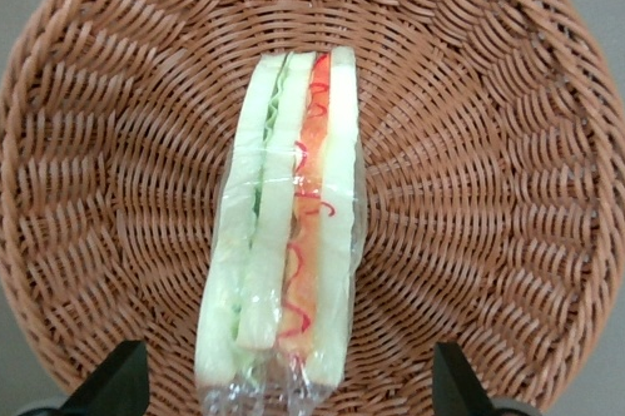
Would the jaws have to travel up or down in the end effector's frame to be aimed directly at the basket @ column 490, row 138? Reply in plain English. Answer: In the gripper's own frame, the vertical direction toward the basket @ column 490, row 138 is up.
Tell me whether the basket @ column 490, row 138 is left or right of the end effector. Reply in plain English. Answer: The lateral correction needed for the basket @ column 490, row 138 is to the right.
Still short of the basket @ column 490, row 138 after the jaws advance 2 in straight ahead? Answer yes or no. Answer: Yes
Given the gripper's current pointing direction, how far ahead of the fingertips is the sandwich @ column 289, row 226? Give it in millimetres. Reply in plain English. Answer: Projected onto the approach axis, the distance from the fingertips to the sandwich @ column 289, row 226 comes to 16 mm.
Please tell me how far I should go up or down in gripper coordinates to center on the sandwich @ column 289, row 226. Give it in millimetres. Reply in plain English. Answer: The up/down move of the end effector in its own frame that lines it up with the sandwich @ column 289, row 226 is 39 mm up.
